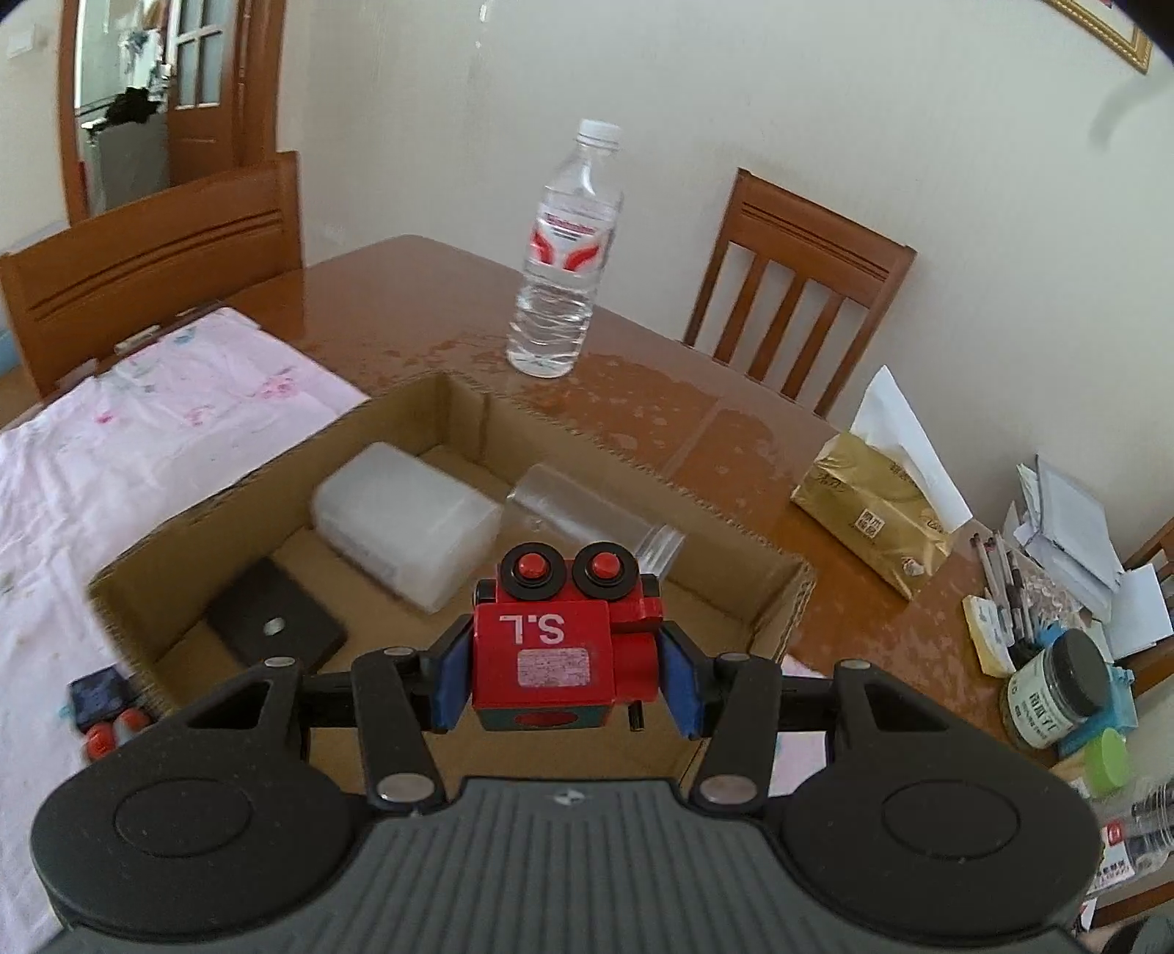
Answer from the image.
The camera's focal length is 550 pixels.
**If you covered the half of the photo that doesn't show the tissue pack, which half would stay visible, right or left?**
right

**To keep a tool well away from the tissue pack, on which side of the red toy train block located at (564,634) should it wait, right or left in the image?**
left

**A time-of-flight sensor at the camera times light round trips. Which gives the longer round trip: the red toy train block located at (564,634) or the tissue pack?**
the tissue pack

